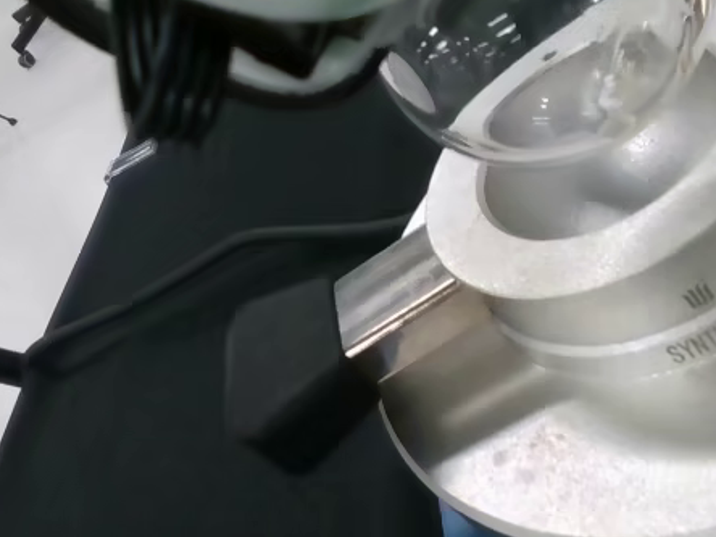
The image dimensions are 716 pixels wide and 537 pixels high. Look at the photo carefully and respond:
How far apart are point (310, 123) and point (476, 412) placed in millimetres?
350

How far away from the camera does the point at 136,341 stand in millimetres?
500

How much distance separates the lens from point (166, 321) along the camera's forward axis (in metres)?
0.494

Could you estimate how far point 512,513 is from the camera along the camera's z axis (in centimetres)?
18.5

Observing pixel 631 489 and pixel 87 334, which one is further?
pixel 87 334

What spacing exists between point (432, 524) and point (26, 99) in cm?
370.5

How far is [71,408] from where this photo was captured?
1.630ft

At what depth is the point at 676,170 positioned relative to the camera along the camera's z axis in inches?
7.22

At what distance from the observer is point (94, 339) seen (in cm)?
52.6

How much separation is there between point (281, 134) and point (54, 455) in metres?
0.208

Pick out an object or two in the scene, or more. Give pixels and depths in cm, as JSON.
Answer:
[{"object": "black knob", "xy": [289, 376], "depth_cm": 21.0}]

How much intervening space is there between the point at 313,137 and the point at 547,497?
364 mm

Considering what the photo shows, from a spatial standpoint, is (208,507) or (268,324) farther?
(208,507)

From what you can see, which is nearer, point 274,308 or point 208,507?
point 274,308

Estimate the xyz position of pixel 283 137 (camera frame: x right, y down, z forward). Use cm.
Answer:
(-4.1, -7.2, 54.5)

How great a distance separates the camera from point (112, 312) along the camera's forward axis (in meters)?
0.518

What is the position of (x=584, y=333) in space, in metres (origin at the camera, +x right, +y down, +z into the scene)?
(0.042, 0.012, 0.183)

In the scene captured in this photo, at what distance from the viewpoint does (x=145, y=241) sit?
566mm
